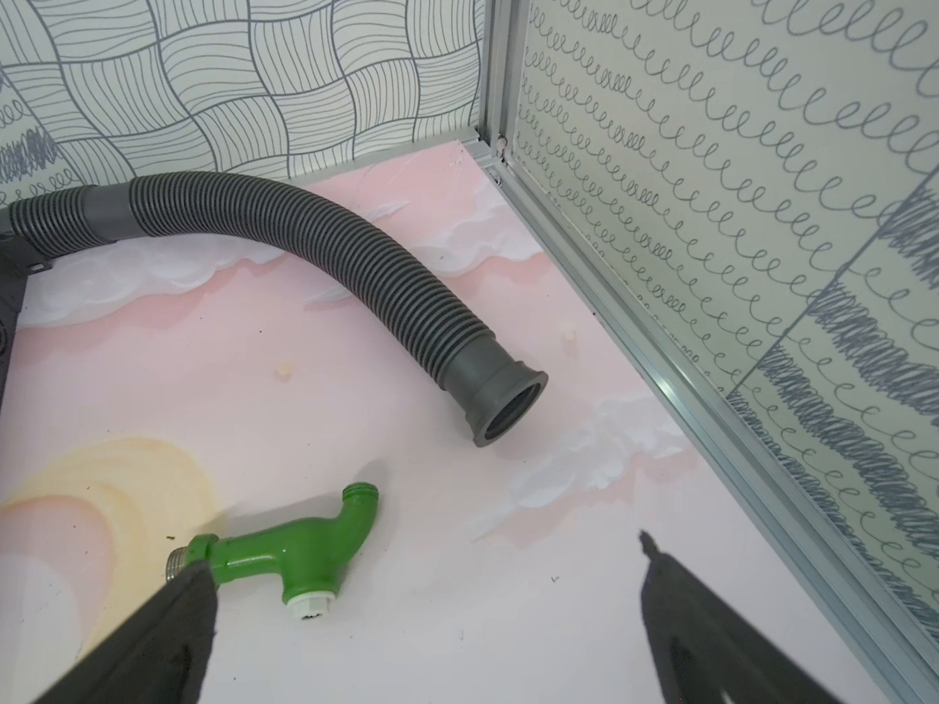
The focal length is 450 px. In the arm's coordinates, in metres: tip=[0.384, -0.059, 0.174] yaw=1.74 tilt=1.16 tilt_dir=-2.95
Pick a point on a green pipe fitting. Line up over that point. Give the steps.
Green pipe fitting: pixel (307, 548)
Going straight down, the gripper lands at: (441, 667)
Error right in the picture ≈ -0.066 m
Error up in the picture ≈ 0.043 m
Picture right, in the arm's axes = (cos(yaw), sin(yaw)) = (cos(1.74), sin(1.74)) = (-0.168, 0.986)
Picture up, in the arm's axes = (-sin(yaw), cos(yaw)) = (-0.986, -0.168)
Move = error right · picture right + error up · picture up = -0.066 · (-0.168, 0.986) + 0.043 · (-0.986, -0.168) = (-0.031, -0.072) m
Target = tip + move = (0.384, -0.059) + (-0.031, -0.072) = (0.353, -0.131) m
Length of the move = √((-0.031)² + (-0.072)²) = 0.078 m
Lined up to begin with (within 0.02 m)? 0.078 ≥ 0.02, so no
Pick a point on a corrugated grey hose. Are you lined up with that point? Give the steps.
Corrugated grey hose: pixel (66, 221)
Going straight down, the gripper lands at: (441, 667)
Error right in the picture ≈ -0.296 m
Error up in the picture ≈ 0.266 m
Picture right, in the arm's axes = (cos(yaw), sin(yaw)) = (cos(1.74), sin(1.74)) = (-0.168, 0.986)
Picture up, in the arm's axes = (-sin(yaw), cos(yaw)) = (-0.986, -0.168)
Move = error right · picture right + error up · picture up = -0.296 · (-0.168, 0.986) + 0.266 · (-0.986, -0.168) = (-0.213, -0.337) m
Target = tip + move = (0.384, -0.059) + (-0.213, -0.337) = (0.171, -0.396) m
Length of the move = √((-0.213)² + (-0.337)²) = 0.399 m
Lined up (within 0.02 m)? 0.399 ≥ 0.02, so no
